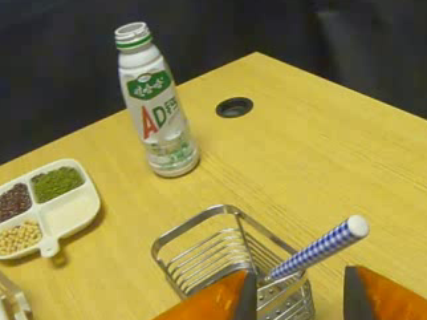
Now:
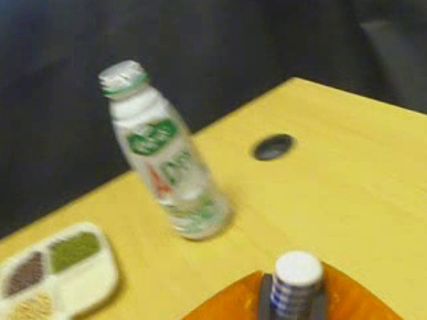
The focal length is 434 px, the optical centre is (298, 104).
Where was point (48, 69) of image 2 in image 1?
[38, 19]
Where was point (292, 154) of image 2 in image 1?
[250, 115]
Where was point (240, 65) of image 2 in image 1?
[206, 36]
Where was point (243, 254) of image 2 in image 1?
[209, 190]
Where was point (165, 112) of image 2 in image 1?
[161, 65]
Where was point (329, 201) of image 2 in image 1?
[280, 153]
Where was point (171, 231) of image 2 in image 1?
[147, 169]
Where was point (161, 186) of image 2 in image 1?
[149, 126]
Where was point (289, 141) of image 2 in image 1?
[248, 104]
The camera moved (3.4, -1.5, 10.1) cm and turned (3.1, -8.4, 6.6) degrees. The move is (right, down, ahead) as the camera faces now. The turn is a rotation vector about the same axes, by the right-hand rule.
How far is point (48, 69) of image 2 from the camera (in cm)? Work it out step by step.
Same point in image 1: (38, 19)
Lens distortion: too large to triangulate
Estimated depth ≈ 60.0 cm
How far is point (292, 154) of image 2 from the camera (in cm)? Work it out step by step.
Same point in image 1: (250, 115)
Lens distortion: too large to triangulate
Estimated depth ≈ 53.3 cm
